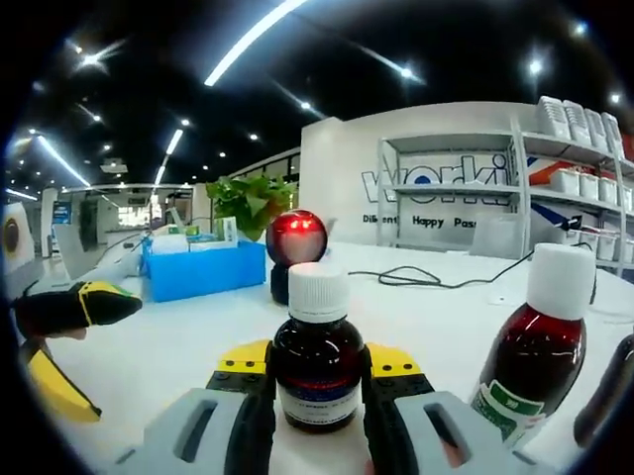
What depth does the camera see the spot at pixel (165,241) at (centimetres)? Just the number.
29.5
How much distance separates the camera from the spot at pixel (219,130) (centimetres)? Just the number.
346.5
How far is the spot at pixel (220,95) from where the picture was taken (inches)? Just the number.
92.5
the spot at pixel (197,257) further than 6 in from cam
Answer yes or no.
Yes
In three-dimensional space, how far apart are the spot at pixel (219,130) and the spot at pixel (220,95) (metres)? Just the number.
1.248
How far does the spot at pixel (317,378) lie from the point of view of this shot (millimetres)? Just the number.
78
